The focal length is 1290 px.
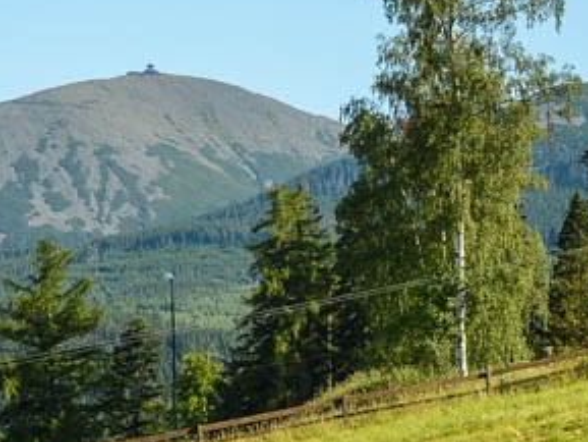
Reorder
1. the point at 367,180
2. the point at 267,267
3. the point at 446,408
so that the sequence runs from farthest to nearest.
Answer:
1. the point at 267,267
2. the point at 367,180
3. the point at 446,408

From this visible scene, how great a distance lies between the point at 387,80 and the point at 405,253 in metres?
5.68

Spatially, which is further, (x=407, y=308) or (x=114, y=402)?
(x=114, y=402)

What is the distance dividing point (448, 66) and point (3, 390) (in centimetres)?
3583

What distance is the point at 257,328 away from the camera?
7019 centimetres

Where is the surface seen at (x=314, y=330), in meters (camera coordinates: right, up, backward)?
(1.04, -5.83, -68.70)

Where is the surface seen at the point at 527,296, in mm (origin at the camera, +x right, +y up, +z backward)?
(7480, -2467, -42890)

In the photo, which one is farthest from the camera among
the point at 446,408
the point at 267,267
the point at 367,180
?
the point at 267,267

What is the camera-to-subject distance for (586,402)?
30323 millimetres

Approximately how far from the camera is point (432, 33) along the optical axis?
42.8 meters

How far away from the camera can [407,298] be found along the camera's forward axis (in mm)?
42224

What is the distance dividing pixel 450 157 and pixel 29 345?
116 feet

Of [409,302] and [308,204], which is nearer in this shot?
[409,302]

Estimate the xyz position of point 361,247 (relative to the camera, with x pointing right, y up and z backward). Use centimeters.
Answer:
(222, -91, -4414)

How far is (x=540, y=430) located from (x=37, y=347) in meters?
46.1

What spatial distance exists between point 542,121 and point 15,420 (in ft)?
123

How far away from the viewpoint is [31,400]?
69.2m

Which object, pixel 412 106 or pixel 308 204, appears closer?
pixel 412 106

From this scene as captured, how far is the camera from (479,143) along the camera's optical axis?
137ft

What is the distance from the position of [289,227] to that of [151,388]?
1590 centimetres

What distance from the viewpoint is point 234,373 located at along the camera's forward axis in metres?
76.3

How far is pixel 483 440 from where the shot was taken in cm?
2814

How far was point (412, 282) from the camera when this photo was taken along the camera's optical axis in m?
42.2
